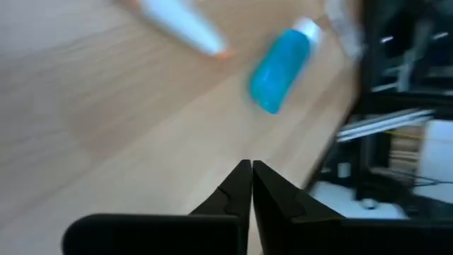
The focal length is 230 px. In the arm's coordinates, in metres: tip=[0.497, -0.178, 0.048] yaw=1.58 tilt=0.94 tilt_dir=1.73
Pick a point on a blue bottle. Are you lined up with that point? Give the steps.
Blue bottle: pixel (282, 59)
Spot straight below the gripper: (183, 151)
Gap right in the picture: about 0.100 m
Gap up in the picture: about 0.057 m
Picture right, in the arm's axes = (cos(yaw), sin(yaw)) = (cos(1.58), sin(1.58)) = (-0.009, 1.000)
Picture up, in the arm's axes = (-sin(yaw), cos(yaw)) = (-1.000, -0.009)
Move = gap right * picture right + gap up * picture up = 0.100 * (-0.009, 1.000) + 0.057 * (-1.000, -0.009) = (-0.058, 0.099) m
Goal = tip + move = (0.497, -0.178) + (-0.058, 0.099) = (0.439, -0.079) m
Length of the move = sqrt((-0.058)^2 + 0.099^2) = 0.115 m
Lined up (within 0.02 m)? 0.115 >= 0.02, so no
